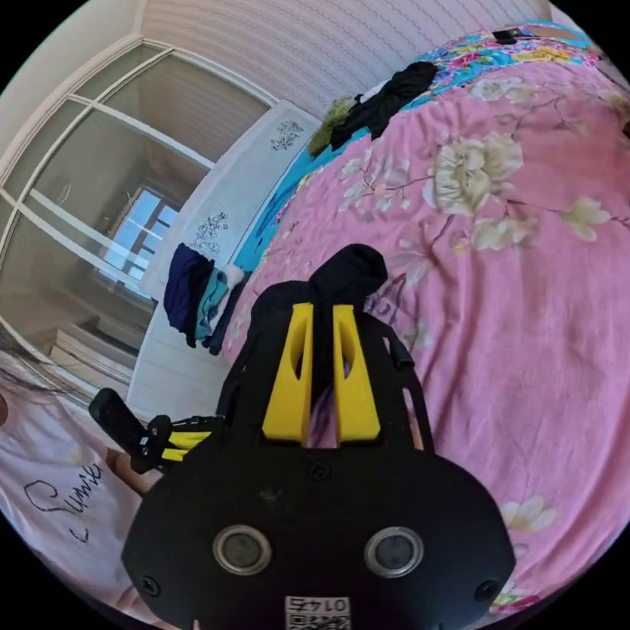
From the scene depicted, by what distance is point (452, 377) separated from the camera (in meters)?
0.15

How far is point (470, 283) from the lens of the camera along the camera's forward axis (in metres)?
0.17

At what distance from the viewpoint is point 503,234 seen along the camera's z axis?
146 mm

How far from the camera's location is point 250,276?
830 millimetres

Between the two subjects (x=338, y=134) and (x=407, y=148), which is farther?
(x=338, y=134)

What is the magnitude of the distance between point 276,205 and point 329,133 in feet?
1.74

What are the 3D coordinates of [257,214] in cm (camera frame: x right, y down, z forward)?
(-38.6, -65.9, 127.4)

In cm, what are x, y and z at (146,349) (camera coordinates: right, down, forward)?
(-113.8, 24.6, 116.8)

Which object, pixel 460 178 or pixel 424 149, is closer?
pixel 460 178

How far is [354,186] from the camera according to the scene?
450mm

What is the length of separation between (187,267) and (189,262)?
0.066 ft

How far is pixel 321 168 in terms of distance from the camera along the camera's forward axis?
0.76m

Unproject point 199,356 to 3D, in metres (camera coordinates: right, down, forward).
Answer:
(-0.798, 0.297, 1.342)

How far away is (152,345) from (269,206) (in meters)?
1.21

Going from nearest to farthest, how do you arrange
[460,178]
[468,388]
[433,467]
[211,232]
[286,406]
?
[433,467]
[286,406]
[468,388]
[460,178]
[211,232]

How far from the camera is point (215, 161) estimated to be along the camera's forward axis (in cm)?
124.0

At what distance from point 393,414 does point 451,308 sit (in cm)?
15.8

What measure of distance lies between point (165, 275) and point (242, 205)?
65.8cm

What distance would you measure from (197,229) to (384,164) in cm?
116.5

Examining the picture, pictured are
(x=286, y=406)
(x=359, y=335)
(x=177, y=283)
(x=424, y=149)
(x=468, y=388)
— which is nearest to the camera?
(x=286, y=406)

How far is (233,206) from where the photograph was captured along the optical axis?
47.25 inches

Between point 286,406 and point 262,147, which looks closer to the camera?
point 286,406

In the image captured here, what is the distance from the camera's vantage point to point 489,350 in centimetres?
13.5
